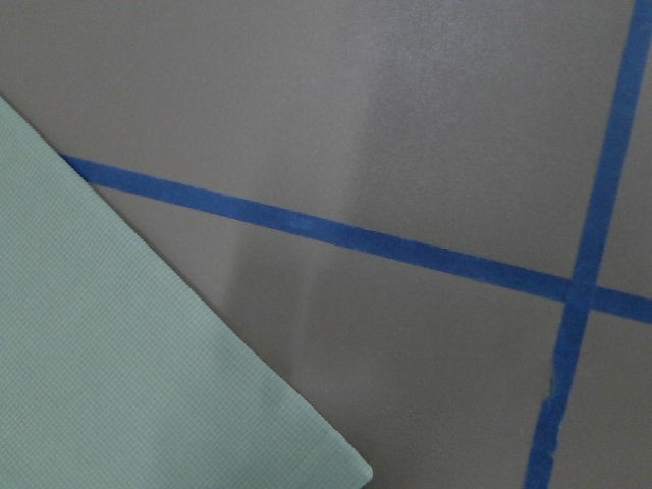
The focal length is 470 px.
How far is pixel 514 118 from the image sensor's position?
20.1 cm

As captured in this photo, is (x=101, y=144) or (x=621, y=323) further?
(x=101, y=144)

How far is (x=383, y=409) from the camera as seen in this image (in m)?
0.198

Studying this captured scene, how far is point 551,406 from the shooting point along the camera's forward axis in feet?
0.632

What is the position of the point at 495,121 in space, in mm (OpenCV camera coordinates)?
(72, -52, 201)

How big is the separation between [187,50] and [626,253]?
0.686ft

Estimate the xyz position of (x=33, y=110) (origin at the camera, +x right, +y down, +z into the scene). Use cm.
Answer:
(-13.7, -6.2, 21.9)

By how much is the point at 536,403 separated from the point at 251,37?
0.200 m

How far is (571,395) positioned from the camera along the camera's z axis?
0.631 feet

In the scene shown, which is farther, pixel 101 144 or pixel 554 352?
pixel 101 144

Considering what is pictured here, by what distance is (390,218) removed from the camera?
0.203m

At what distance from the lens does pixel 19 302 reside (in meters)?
0.213

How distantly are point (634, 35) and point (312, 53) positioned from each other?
137mm

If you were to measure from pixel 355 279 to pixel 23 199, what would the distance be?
157 mm

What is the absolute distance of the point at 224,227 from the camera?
0.684 ft

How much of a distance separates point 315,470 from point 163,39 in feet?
0.664

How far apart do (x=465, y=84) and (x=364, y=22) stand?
0.052m

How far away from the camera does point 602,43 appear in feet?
0.655

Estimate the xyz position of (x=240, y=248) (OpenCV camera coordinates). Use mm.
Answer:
(-38, 2, 207)

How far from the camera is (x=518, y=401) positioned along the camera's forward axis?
19.4 cm
